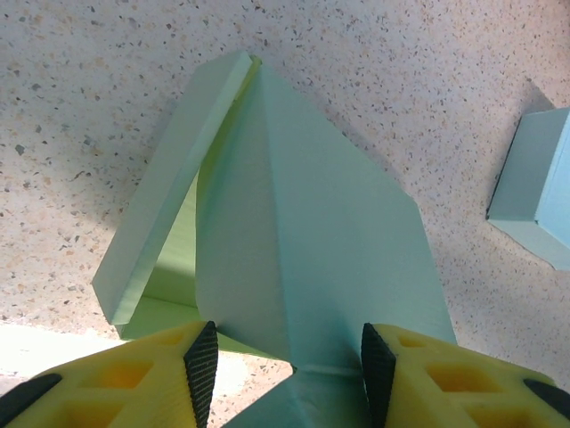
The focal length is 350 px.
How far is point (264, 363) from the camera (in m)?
0.224
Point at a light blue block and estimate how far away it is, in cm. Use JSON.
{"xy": [529, 209], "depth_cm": 28.2}
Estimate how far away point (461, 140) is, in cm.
28.7
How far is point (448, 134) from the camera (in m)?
0.278
